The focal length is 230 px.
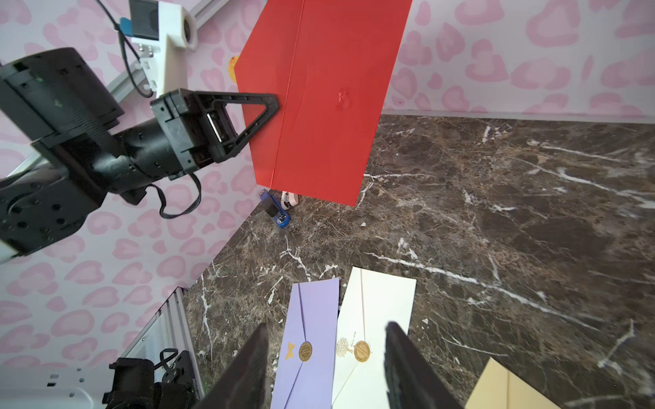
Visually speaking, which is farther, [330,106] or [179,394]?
[330,106]

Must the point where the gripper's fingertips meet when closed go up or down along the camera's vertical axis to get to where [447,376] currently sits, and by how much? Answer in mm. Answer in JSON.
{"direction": "down", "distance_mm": 137}

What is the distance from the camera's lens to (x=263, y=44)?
22.7 cm

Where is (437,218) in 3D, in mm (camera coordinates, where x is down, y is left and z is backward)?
(21, -187, -382)

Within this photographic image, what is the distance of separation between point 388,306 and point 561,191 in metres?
0.280

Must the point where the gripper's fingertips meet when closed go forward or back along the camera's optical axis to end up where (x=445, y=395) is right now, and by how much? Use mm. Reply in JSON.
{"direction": "back", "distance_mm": 36}

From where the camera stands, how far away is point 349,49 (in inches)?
8.65

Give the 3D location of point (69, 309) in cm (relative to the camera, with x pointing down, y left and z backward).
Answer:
(23.3, 61.2, -54.7)

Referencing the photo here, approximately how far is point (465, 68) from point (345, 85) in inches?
13.66

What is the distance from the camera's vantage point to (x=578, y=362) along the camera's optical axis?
0.744ft

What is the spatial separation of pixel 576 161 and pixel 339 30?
371mm

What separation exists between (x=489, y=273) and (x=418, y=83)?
1.343ft

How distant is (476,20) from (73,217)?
0.585 meters

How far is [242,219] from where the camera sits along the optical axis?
74.4cm

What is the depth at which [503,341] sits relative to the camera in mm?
262

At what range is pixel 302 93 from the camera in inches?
9.37

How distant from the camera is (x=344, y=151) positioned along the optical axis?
0.250 m

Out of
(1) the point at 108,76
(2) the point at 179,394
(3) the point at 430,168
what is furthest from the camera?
(1) the point at 108,76

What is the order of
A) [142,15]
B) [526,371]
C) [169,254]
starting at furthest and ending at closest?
[169,254] → [526,371] → [142,15]

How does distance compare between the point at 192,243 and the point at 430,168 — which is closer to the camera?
the point at 430,168

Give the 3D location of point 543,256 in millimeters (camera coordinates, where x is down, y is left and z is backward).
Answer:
(60, -273, -285)

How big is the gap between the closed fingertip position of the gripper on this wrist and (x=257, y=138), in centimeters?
21.4

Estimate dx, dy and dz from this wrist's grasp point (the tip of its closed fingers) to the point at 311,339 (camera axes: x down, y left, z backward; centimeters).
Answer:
(15.8, 2.3, -28.6)

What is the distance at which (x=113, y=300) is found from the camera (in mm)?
596

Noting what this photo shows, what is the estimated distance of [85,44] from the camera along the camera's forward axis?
44.3cm

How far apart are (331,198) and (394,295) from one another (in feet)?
0.608

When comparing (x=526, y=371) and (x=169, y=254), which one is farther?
(x=169, y=254)
